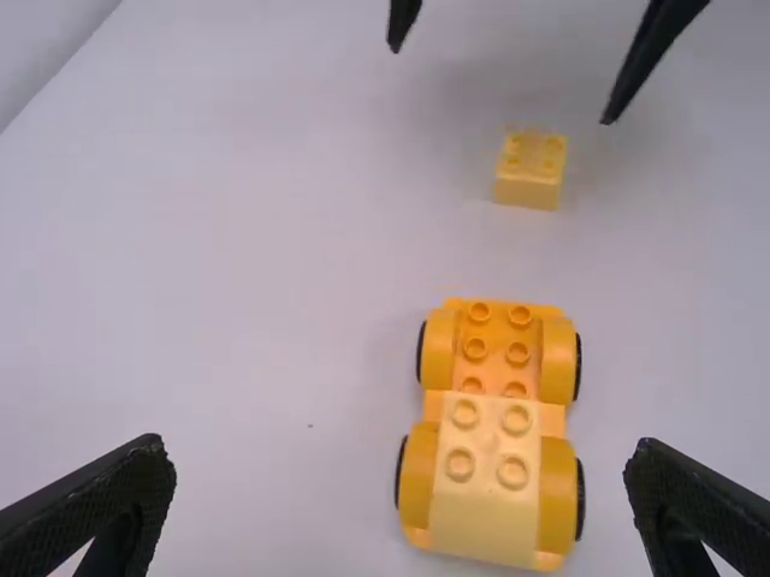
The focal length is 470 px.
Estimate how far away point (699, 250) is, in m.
0.215
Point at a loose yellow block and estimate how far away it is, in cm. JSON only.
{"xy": [528, 180], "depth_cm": 22.8}
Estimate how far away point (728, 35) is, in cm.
29.2
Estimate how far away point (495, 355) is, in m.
0.181
